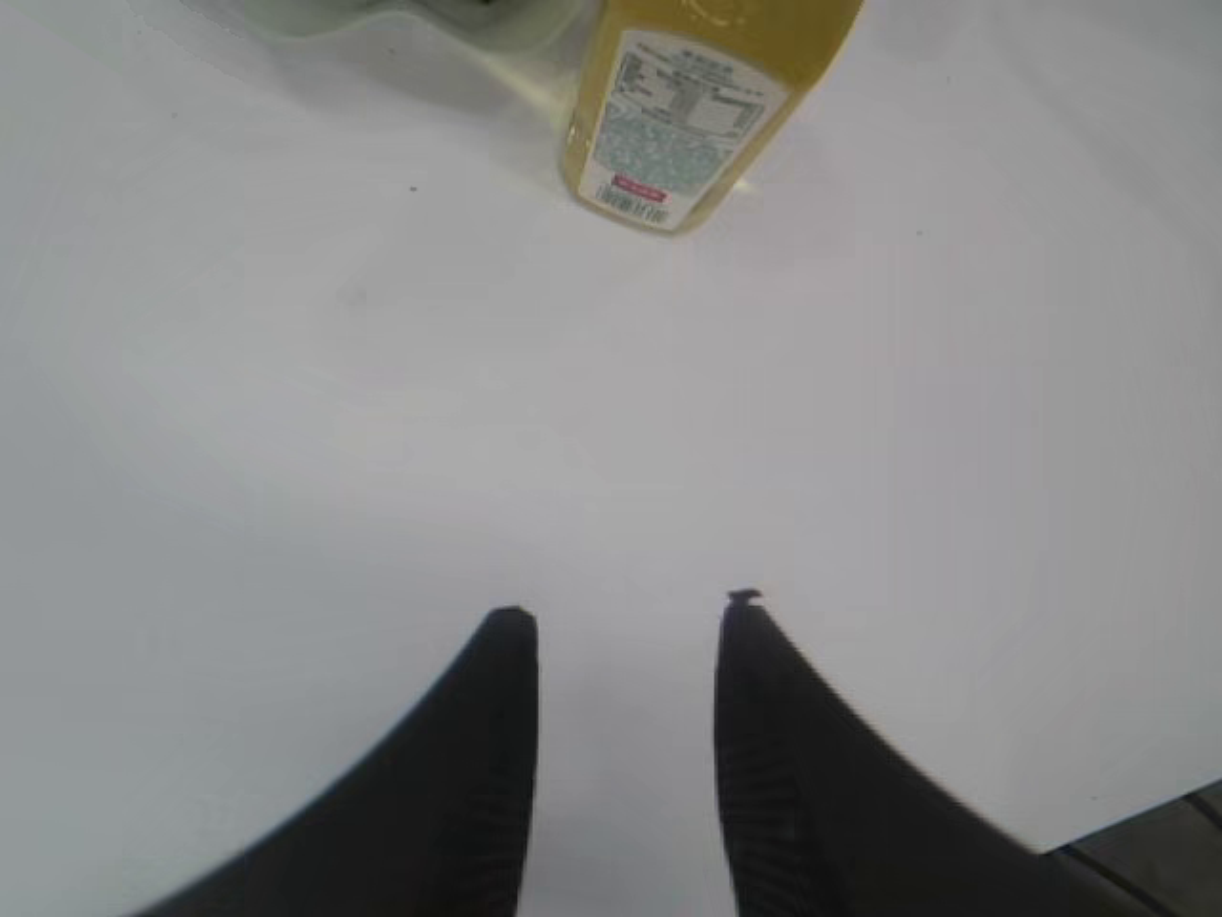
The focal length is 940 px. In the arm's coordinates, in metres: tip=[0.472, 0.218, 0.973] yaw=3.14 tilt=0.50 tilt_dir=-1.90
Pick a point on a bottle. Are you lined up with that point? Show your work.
Bottle: pixel (688, 98)
Going straight down, the gripper lands at: (517, 581)
Offset right in the image ~ 0.034 m
Offset up in the image ~ 0.128 m
Image right, in the arm's axes = (cos(yaw), sin(yaw)) = (cos(3.14), sin(3.14)) = (-1.000, 0.002)
Image up, in the arm's axes = (-sin(yaw), cos(yaw)) = (-0.002, -1.000)
Move = offset right * image right + offset up * image up = 0.034 * (-1.000, 0.002) + 0.128 * (-0.002, -1.000) = (-0.034, -0.128) m
Goal = tip + move = (0.472, 0.218) + (-0.034, -0.128) = (0.438, 0.090) m
Length of the move = sqrt((-0.034)**2 + (-0.128)**2) = 0.132 m
Lined up (within 0.02 m)? 0.132 >= 0.02, so no
